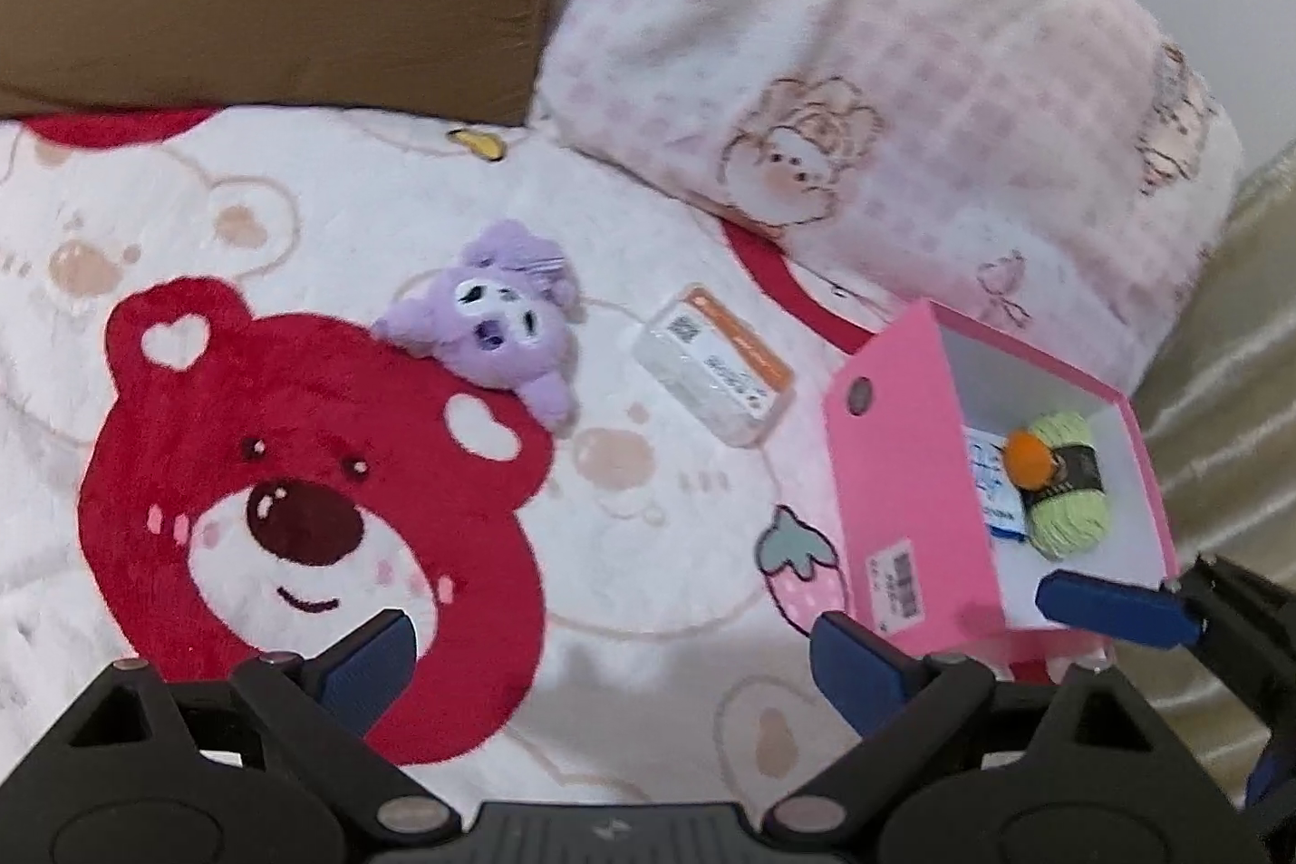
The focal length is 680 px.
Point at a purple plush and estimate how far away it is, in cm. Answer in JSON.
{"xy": [500, 322], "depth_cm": 32.9}
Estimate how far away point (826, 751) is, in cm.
33.4
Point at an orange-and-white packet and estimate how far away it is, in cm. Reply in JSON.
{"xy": [716, 364], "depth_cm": 38.0}
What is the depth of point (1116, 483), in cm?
46.0
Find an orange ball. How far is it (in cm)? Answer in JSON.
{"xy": [1028, 450], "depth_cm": 45.0}
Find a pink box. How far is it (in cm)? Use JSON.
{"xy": [908, 481], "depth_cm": 35.8}
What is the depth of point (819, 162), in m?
0.43
